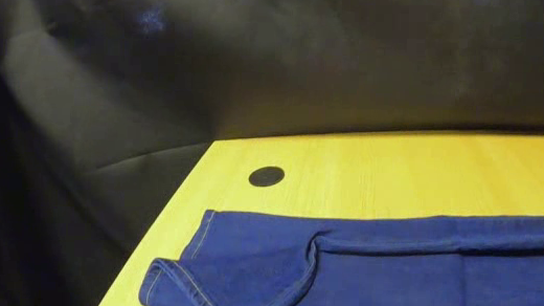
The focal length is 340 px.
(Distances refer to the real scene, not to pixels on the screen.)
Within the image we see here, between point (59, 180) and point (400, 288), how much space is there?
2.393 ft

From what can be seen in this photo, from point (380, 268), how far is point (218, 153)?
0.381 metres

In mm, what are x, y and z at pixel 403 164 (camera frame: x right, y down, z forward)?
(196, 16, 472)

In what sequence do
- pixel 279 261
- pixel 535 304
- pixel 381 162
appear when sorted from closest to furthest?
pixel 535 304, pixel 279 261, pixel 381 162

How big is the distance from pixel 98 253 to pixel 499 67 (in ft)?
3.042

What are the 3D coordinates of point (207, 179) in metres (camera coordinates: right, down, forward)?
(-0.105, 0.048, 0.532)

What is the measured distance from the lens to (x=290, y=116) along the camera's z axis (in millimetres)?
555

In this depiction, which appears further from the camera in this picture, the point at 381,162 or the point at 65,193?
the point at 65,193

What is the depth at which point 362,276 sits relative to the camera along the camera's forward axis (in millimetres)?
306

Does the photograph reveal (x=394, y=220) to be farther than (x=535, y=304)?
Yes

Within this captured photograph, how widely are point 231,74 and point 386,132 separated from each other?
0.919ft

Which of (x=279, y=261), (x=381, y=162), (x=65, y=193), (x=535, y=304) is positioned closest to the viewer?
(x=535, y=304)

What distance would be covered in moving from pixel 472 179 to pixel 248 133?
0.378m

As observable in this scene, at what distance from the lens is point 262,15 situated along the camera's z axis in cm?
46.0

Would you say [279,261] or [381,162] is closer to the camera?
[279,261]

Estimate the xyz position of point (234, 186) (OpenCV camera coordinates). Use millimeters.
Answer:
(-57, 56, 504)

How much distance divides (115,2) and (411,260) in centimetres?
61.5

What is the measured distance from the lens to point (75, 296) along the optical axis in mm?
600

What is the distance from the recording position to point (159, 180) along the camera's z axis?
664mm

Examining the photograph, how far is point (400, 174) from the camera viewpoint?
45.5 cm

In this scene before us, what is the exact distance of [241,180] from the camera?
0.513 metres

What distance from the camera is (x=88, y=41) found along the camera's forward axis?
52.2 centimetres

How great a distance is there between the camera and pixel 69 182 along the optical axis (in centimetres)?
67.2
